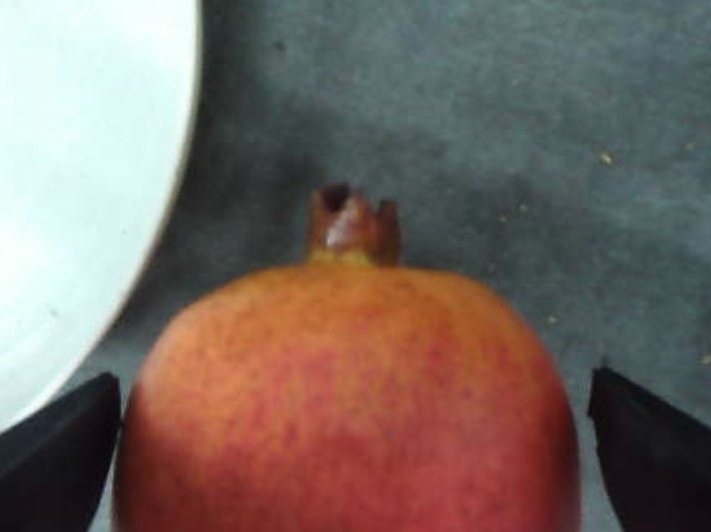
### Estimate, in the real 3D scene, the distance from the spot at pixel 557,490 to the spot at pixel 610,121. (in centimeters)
My estimate is 8.1 cm.

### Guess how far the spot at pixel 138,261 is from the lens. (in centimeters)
Somewhere near 14.5 cm.

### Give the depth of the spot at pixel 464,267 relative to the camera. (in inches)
6.2 in from the camera.

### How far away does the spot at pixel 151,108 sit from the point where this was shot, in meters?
That's 0.151 m.

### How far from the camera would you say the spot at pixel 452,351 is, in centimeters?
It's roughly 10.2 cm from the lens.

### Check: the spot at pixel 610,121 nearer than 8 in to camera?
Yes

